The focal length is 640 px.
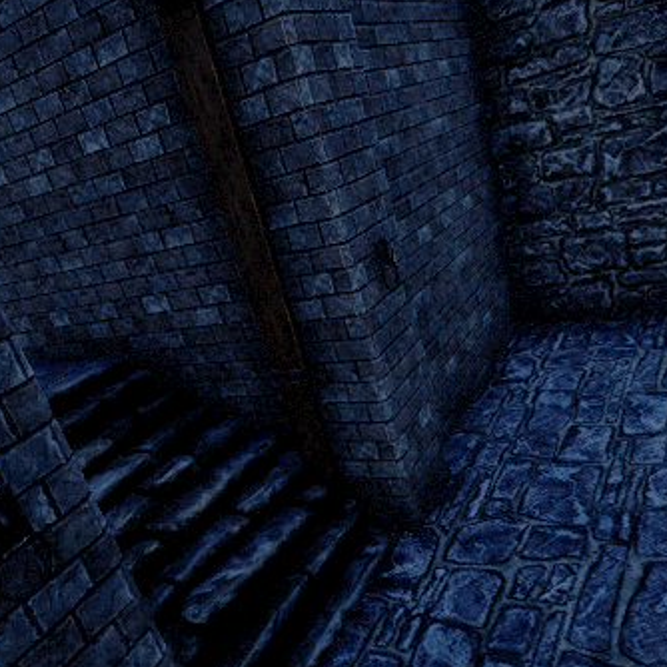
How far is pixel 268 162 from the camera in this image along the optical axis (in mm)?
4885

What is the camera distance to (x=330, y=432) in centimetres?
557

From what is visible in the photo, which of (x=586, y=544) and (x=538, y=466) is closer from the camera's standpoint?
(x=586, y=544)

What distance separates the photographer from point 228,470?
5.69 m

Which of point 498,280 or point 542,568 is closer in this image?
point 542,568

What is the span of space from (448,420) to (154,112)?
13.9 ft

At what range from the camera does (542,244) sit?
9255 mm

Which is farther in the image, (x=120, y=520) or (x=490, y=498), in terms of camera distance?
(x=490, y=498)

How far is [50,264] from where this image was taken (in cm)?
674

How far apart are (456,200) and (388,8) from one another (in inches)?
85.4

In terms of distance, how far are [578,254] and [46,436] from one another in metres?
8.07

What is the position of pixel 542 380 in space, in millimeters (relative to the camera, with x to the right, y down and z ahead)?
(2556, 622, 7872)

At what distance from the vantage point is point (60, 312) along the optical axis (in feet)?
22.9

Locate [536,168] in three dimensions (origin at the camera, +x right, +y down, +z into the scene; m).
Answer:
(2.70, -2.12, 8.96)

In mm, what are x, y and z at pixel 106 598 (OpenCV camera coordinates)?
(-1015, 1190, 2706)

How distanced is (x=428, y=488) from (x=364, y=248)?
2287 millimetres

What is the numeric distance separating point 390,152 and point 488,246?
289cm

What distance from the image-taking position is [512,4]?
845cm

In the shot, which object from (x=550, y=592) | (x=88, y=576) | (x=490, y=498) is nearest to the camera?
(x=88, y=576)

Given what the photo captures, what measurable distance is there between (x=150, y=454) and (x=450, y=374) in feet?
11.3

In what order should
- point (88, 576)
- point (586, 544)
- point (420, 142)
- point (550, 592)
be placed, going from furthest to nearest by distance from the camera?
1. point (420, 142)
2. point (586, 544)
3. point (550, 592)
4. point (88, 576)

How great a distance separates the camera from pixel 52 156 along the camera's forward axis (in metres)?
6.14

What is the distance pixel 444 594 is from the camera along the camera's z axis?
4712 millimetres
